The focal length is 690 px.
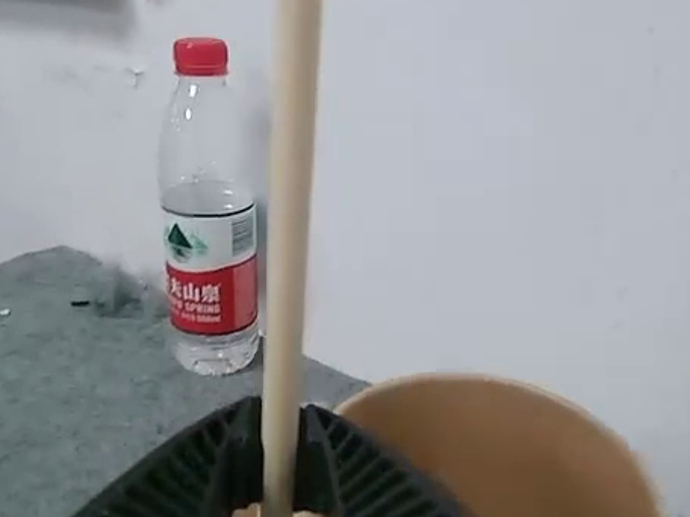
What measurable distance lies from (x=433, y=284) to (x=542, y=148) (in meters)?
0.113

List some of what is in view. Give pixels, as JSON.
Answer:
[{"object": "clear plastic bottle", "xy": [209, 221]}, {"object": "paper cup", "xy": [512, 478]}]

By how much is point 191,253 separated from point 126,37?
18.6 centimetres

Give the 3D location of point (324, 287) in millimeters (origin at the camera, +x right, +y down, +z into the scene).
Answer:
(-15, 21, 490)

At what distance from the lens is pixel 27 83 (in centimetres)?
59.0

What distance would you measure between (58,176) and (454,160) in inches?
15.06

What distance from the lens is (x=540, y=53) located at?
1.174ft

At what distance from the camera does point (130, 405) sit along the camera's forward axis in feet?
1.485

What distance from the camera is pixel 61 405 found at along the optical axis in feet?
1.481

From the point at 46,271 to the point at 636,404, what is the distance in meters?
0.485

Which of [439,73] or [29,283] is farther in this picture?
[29,283]

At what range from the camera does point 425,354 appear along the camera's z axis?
0.459 metres

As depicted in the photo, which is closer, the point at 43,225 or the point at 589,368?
the point at 589,368

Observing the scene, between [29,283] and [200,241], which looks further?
[29,283]

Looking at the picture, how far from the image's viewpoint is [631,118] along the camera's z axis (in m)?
0.337

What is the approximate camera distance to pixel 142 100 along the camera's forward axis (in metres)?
0.519

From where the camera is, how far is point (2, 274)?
0.598 metres

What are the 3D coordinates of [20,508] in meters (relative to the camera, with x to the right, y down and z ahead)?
(-0.183, 0.141, 0.375)
